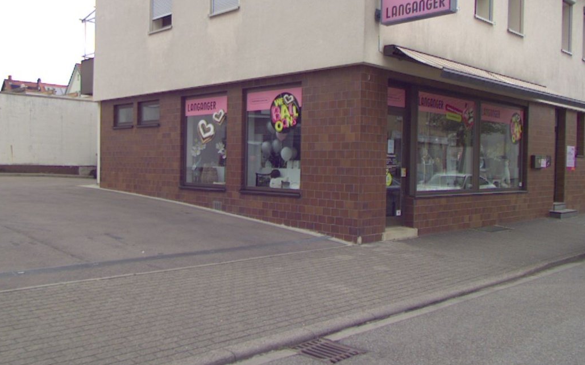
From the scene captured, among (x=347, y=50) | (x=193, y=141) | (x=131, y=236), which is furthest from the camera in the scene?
(x=193, y=141)

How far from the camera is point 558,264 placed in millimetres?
9942

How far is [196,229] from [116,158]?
6.69 metres

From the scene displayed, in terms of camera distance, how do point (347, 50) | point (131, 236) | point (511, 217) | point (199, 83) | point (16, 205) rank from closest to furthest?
point (131, 236)
point (347, 50)
point (16, 205)
point (199, 83)
point (511, 217)

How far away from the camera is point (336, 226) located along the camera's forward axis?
10667 mm

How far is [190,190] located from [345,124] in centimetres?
468

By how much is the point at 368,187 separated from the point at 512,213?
20.7 feet

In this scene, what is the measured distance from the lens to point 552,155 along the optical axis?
17259 mm

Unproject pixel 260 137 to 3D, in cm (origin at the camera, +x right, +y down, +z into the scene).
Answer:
(-76, -99, 1289)

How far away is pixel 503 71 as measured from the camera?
1378cm

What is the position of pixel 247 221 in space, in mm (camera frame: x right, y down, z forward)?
(-924, 748, 11367)

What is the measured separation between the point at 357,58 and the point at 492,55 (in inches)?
198

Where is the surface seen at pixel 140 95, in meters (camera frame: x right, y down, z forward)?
(-4.12, -2.28, 14.85)

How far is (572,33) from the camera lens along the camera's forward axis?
18007mm

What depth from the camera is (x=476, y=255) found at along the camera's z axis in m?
9.87

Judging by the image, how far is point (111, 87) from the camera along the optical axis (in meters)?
15.5

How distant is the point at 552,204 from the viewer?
1738cm

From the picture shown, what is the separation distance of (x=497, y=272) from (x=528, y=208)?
799 centimetres

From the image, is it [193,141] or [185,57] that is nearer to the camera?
[185,57]

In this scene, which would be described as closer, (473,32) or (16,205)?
(16,205)

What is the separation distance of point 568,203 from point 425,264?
11123mm

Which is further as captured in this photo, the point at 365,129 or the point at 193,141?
the point at 193,141

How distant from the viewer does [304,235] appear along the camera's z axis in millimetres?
10415
